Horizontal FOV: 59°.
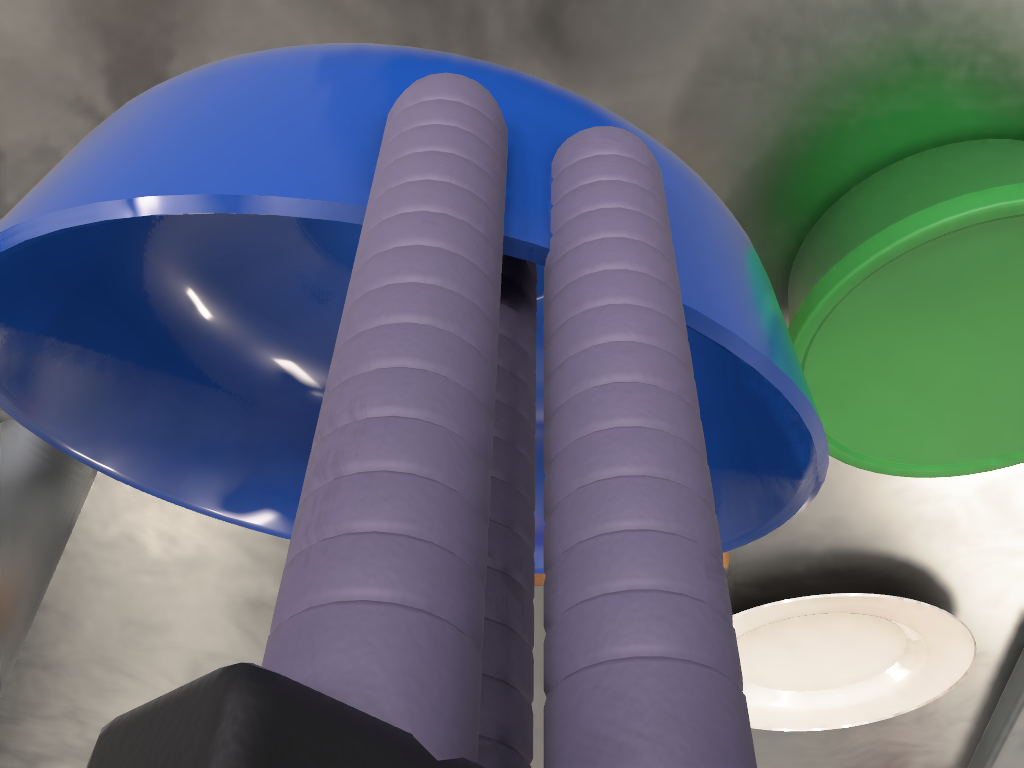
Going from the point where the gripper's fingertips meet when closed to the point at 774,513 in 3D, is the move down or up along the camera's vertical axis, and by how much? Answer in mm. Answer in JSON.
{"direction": "down", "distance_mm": 60}

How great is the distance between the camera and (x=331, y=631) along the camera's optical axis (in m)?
0.064

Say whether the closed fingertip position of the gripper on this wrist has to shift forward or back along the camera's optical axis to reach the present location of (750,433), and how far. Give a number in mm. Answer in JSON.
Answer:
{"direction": "forward", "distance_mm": 62}

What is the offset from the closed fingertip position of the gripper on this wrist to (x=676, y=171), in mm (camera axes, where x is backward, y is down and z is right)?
(-8, -1, 26)

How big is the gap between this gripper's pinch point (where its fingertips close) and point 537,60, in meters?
0.168

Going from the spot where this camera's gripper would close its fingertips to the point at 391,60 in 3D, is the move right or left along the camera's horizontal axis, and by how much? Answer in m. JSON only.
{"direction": "left", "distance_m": 0.018}

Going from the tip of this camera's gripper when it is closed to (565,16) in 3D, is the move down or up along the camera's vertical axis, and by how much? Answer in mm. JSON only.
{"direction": "up", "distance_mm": 81}

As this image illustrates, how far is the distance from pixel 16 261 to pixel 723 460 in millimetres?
152

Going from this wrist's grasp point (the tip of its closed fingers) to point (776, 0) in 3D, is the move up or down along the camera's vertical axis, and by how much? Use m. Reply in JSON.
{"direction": "up", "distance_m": 0.083}

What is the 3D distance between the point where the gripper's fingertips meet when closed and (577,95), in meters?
0.019

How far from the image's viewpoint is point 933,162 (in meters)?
0.300

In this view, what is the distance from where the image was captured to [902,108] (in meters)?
0.298

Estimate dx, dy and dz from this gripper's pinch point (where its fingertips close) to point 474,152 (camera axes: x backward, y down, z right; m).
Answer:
(0.028, 0.005, -0.005)

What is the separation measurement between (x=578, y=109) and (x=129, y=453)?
14.8cm

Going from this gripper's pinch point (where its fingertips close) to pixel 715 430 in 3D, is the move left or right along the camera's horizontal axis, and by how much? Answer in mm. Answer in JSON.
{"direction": "right", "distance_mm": 48}

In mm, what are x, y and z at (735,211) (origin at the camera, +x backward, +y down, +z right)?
(-330, -63, 82)

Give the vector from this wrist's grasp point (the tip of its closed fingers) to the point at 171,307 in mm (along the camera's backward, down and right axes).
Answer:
(-86, 14, -84)

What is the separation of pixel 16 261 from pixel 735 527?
0.516 ft

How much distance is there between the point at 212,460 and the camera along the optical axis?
0.793ft

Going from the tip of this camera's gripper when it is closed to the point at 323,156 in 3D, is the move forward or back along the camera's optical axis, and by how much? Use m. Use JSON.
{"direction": "back", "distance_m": 0.020}
